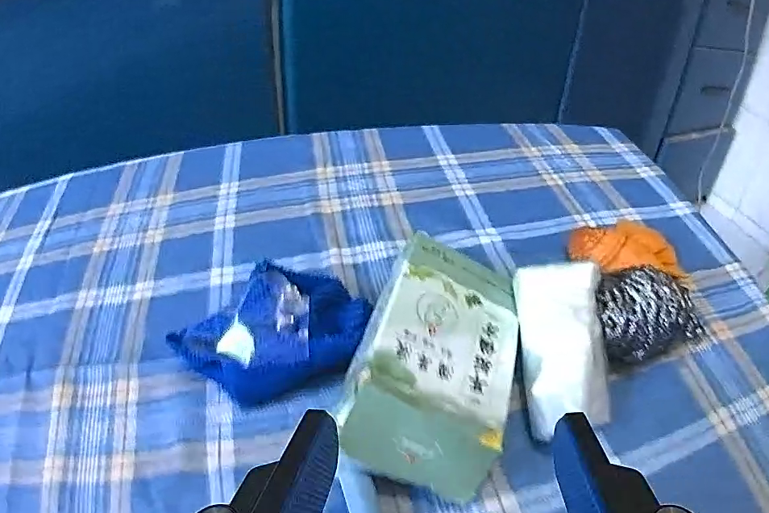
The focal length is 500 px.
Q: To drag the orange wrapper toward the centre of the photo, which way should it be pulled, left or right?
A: left
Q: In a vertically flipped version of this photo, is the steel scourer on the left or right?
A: right
